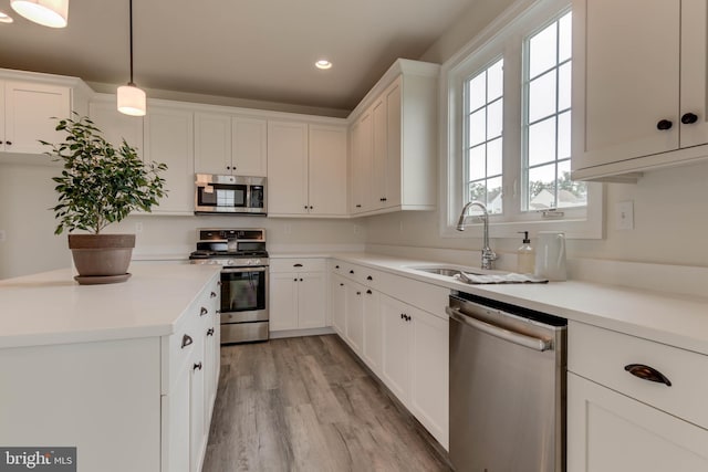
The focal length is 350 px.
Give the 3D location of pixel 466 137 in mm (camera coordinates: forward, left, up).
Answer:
(2586, -835, 732)

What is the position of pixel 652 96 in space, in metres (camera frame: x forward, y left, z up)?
(1.07, -0.92, 0.43)

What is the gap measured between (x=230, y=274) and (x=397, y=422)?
2.22 m

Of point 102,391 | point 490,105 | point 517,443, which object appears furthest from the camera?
point 490,105

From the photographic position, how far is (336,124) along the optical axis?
415 centimetres

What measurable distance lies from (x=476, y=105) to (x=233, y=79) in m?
2.50

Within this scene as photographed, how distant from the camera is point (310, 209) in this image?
4105 millimetres

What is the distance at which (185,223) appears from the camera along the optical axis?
3.92 meters

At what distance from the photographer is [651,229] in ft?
4.44

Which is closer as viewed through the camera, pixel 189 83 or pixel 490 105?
pixel 490 105

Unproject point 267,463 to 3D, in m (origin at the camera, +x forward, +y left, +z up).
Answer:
(1.68, 0.42, -1.10)

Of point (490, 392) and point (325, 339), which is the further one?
point (325, 339)

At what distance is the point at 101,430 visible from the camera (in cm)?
81

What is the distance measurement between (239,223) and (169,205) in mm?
754

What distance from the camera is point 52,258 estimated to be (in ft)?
11.7

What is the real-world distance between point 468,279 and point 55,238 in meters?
4.13

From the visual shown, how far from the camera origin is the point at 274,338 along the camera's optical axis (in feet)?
12.3

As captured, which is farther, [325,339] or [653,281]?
[325,339]

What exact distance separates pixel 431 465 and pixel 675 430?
46.1 inches

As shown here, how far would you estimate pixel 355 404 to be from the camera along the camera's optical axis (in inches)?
89.3

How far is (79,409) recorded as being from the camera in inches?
31.7

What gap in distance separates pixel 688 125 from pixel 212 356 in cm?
233

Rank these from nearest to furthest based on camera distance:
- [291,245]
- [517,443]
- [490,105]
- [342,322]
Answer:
[517,443] < [490,105] < [342,322] < [291,245]
